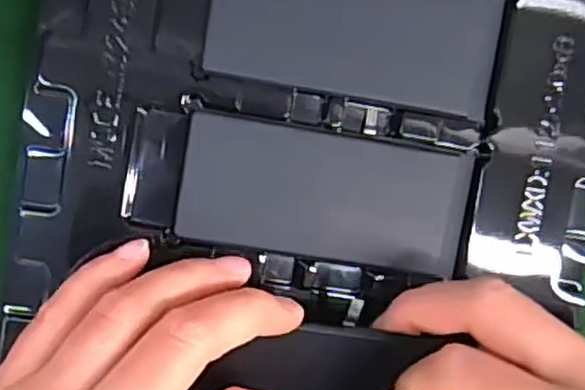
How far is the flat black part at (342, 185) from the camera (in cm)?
26.7
